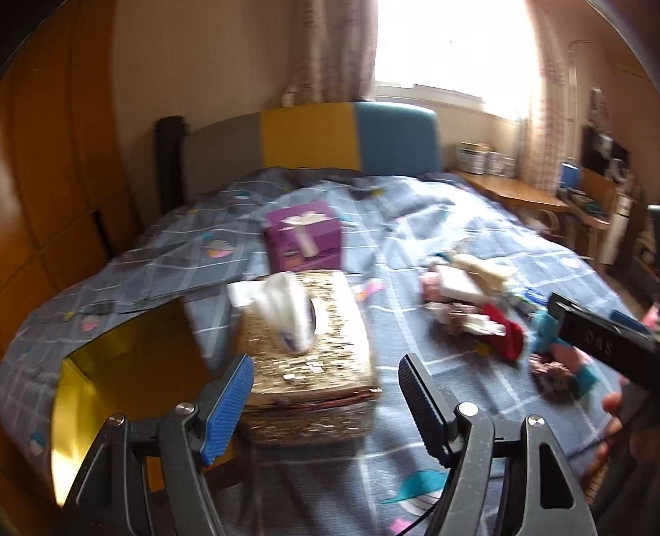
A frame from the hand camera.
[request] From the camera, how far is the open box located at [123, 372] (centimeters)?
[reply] About 28.0 cm.
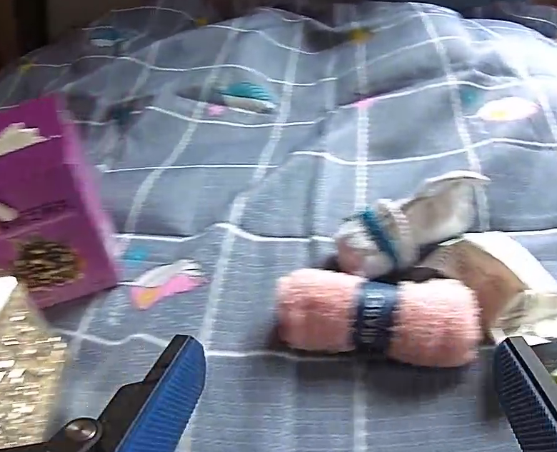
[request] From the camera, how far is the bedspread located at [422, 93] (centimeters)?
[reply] About 45.7 cm.
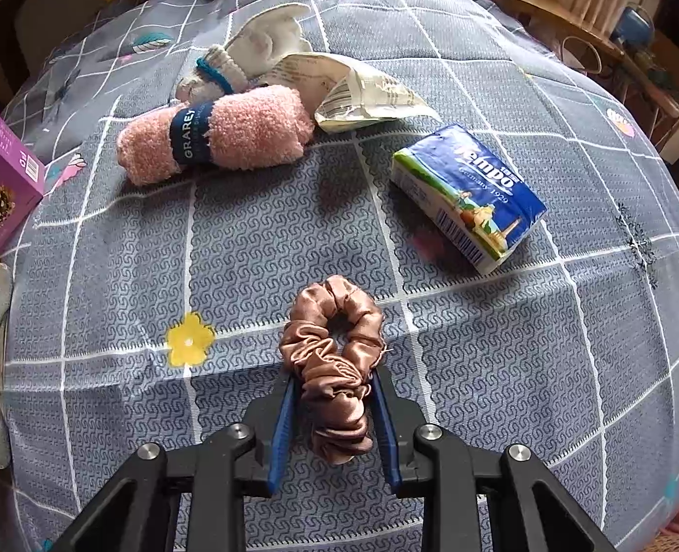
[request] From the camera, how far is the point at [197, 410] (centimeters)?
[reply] About 11.8 cm.
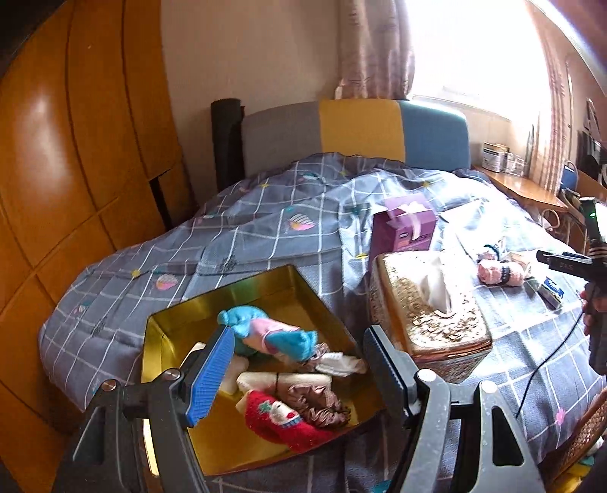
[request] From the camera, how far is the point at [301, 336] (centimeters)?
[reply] About 24.1 cm.
